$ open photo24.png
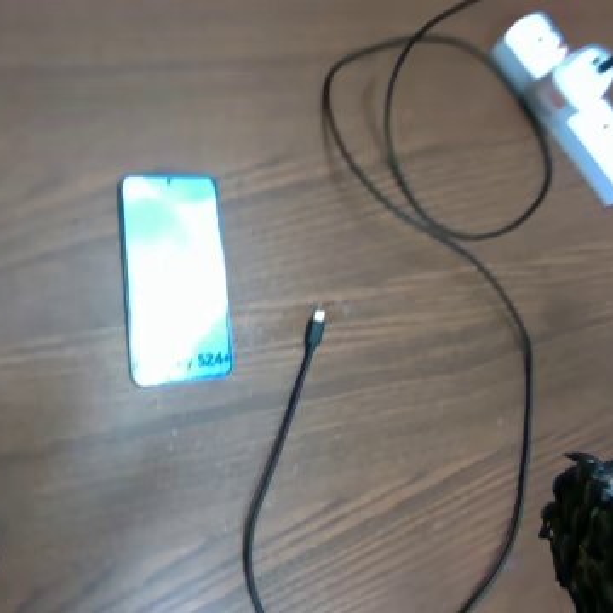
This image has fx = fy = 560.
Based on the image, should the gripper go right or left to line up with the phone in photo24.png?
Left.
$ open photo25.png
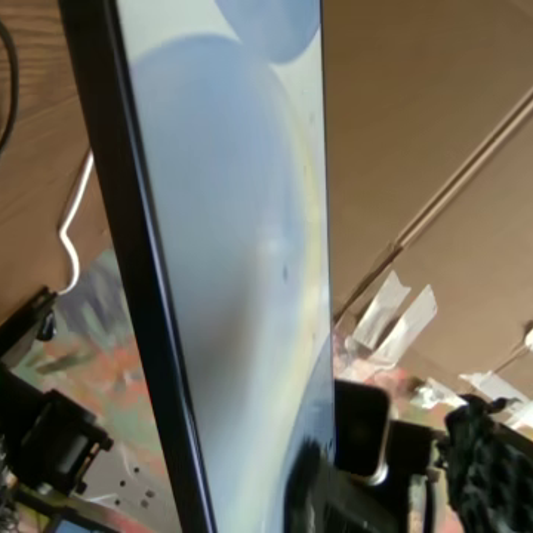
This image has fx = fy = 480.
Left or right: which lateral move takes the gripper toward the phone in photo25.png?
Right.
